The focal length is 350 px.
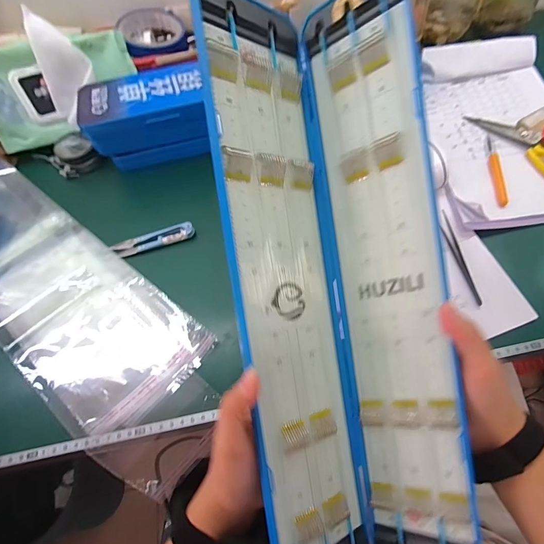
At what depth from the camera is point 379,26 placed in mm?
278

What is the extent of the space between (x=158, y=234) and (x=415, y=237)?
1.053 ft

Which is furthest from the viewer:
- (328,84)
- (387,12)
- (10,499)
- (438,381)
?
(10,499)

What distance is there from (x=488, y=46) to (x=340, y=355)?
558 mm

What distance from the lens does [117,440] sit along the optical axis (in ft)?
1.096

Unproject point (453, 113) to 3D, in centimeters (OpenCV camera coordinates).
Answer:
(27.3, -23.0, 53.0)

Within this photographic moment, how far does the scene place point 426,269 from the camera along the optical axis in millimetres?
250

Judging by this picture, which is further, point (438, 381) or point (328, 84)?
point (328, 84)

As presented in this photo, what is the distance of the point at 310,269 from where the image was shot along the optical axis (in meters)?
0.288

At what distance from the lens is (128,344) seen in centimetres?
38.8

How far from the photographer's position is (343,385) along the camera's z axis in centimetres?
27.9

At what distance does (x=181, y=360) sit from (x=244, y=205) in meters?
0.185

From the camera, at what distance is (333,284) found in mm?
290

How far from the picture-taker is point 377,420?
263mm

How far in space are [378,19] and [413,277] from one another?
0.188 meters

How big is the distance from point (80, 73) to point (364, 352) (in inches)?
20.82

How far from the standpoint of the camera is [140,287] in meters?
0.427

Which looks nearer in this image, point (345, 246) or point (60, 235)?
point (345, 246)

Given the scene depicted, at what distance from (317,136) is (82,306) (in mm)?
313

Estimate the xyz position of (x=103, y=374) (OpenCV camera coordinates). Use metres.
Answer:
(-0.168, 0.108, 0.372)

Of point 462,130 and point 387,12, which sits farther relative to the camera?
point 462,130

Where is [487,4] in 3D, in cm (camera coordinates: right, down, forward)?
(36.5, -43.8, 61.6)

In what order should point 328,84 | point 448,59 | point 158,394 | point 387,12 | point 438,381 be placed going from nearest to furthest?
point 438,381 < point 387,12 < point 328,84 < point 158,394 < point 448,59
